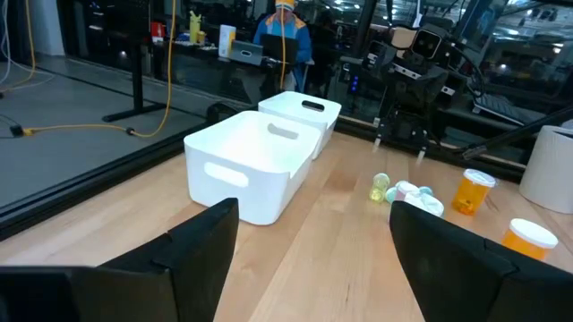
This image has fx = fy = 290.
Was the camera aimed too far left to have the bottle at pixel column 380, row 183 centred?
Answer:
yes
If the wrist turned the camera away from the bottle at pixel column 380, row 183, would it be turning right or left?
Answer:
left
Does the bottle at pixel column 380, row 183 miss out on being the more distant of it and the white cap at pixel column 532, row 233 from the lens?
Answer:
no
